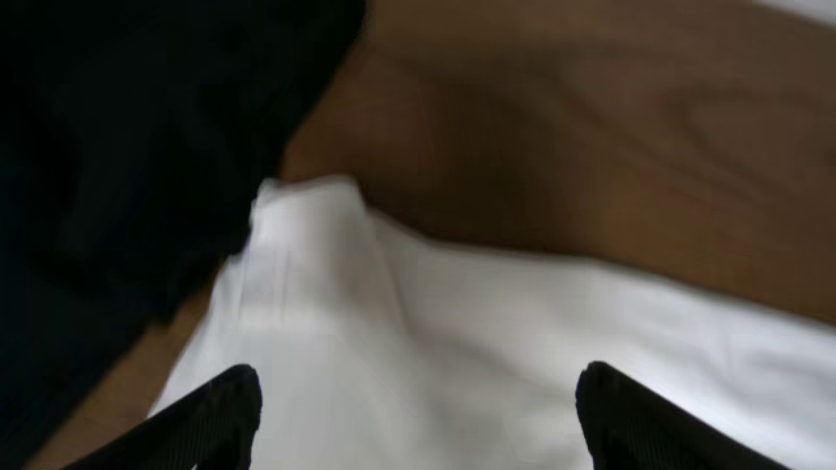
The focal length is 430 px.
For the black garment near (161,90), give the up-or-down offset from the gripper's boresight in the wrist image. Round it. 5 centimeters up.
Looking at the gripper, is the black garment near (161,90) off to its left or its right? Left.
Please report the distance between the lens and the black garment near (161,90). Round it. ~20 centimeters.
